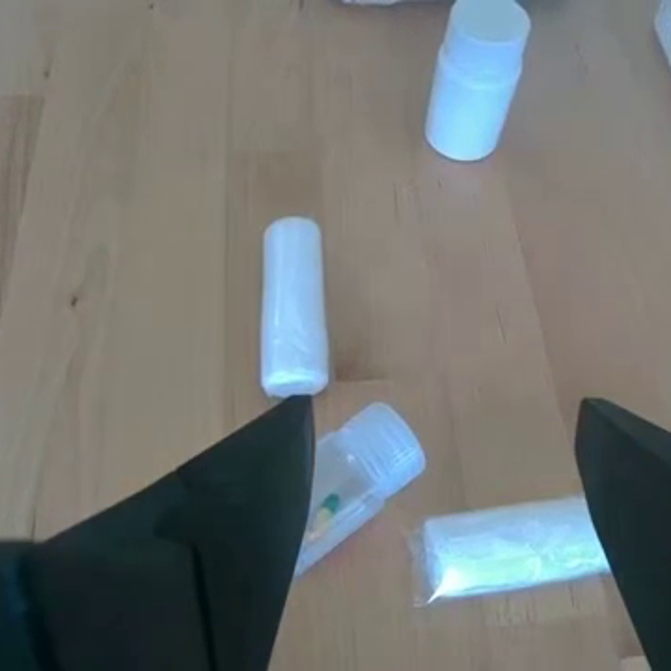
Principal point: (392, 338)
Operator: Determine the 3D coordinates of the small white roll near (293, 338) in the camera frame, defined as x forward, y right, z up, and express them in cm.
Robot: (24.0, -3.8, 0.0)
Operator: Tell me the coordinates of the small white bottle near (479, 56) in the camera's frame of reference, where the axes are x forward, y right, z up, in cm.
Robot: (26.2, 3.9, 12.1)
